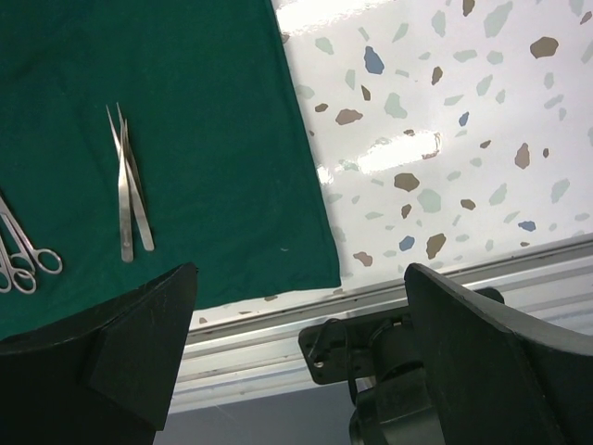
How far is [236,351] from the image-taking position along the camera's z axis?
1.276ft

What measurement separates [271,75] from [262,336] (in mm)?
251

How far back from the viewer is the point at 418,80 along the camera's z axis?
27.7 centimetres

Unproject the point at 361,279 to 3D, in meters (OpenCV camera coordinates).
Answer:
(0.055, 0.049, 0.348)

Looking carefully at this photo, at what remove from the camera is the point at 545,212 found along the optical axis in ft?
1.025

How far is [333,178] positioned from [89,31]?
0.219m

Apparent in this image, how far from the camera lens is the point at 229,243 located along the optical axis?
0.335 m

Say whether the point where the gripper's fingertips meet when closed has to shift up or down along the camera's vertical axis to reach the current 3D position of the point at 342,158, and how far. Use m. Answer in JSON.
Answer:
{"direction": "up", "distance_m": 0.076}

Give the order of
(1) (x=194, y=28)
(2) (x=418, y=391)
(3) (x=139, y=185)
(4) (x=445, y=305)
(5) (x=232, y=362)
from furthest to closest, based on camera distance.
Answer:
(5) (x=232, y=362) → (3) (x=139, y=185) → (1) (x=194, y=28) → (2) (x=418, y=391) → (4) (x=445, y=305)

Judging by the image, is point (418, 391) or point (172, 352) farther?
point (418, 391)

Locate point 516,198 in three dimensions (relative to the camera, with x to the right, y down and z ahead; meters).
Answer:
(0.182, -0.025, 0.309)

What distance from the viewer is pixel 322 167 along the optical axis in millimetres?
308

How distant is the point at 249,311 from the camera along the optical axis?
0.371m

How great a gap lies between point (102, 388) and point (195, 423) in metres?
0.416

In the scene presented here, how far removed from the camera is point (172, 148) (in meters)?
0.305

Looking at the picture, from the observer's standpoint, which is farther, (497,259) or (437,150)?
(497,259)

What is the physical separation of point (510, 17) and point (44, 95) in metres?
0.363

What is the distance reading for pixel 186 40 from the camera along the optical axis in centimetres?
27.3

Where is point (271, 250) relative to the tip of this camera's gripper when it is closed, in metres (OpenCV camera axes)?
(-0.028, 0.003, 0.187)

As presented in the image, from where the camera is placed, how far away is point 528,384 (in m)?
0.068

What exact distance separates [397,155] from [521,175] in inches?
4.15

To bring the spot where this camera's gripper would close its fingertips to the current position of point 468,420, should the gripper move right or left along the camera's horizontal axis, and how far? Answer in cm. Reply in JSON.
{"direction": "right", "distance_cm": 4.4}

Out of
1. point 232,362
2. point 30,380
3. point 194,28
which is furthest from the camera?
point 232,362

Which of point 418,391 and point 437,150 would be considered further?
point 437,150

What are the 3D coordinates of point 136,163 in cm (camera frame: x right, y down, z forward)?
(-14.4, -5.5, 31.1)

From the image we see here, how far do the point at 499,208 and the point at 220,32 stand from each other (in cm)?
26.8

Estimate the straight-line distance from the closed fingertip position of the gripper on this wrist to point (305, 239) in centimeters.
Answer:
18.0
